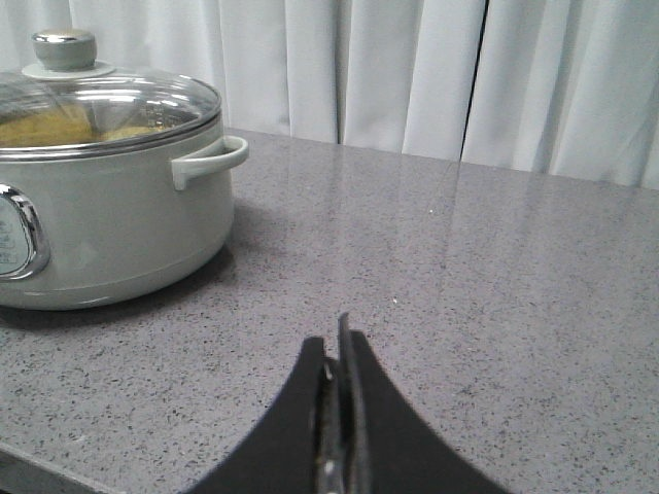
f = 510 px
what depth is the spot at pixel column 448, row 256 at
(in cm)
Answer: about 51.1 cm
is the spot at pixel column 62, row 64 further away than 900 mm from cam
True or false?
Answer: false
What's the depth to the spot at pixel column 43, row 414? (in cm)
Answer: about 31.6 cm
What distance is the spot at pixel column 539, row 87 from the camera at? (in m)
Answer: about 0.693 m
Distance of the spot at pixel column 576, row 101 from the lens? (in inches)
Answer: about 26.9 in
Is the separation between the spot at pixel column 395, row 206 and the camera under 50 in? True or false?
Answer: true
